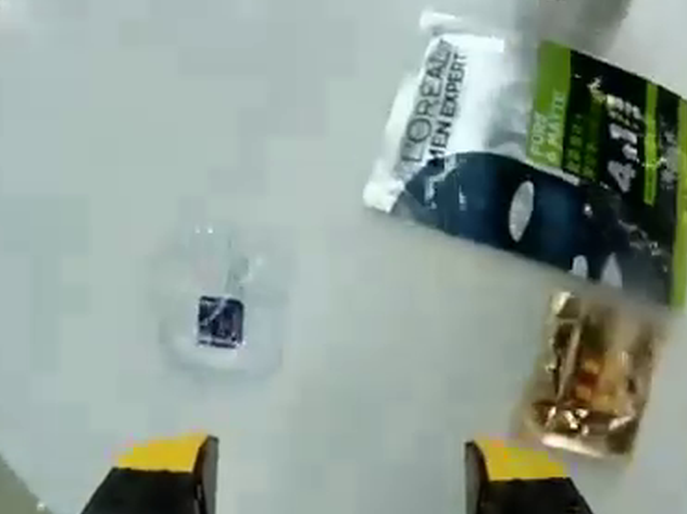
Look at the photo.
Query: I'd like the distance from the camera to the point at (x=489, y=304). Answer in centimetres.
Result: 14 cm.
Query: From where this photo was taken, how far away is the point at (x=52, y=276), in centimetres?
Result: 15 cm.
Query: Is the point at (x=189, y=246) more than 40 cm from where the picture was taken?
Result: No.
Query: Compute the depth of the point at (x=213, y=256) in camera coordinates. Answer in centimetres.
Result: 15 cm.
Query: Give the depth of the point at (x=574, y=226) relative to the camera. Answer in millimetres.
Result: 146 mm.
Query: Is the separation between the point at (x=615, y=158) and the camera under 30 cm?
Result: Yes.
